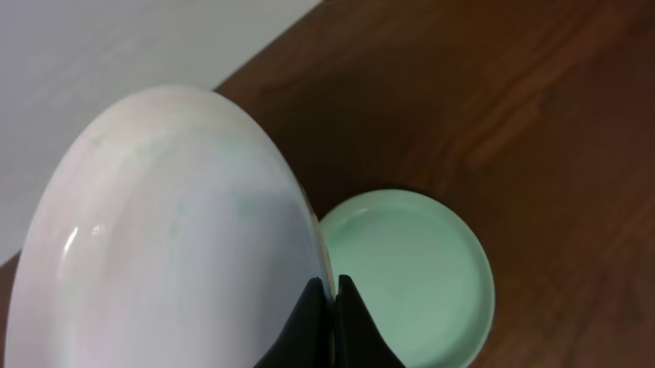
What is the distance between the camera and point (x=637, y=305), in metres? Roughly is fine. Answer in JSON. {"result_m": 0.27}
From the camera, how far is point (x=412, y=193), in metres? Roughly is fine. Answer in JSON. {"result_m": 0.35}
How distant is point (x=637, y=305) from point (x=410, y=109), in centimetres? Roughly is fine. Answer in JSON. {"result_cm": 27}
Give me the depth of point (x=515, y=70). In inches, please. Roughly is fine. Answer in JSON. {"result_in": 15}
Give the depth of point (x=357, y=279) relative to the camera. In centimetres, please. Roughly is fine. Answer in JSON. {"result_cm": 34}
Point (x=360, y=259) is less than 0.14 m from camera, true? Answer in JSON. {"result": false}
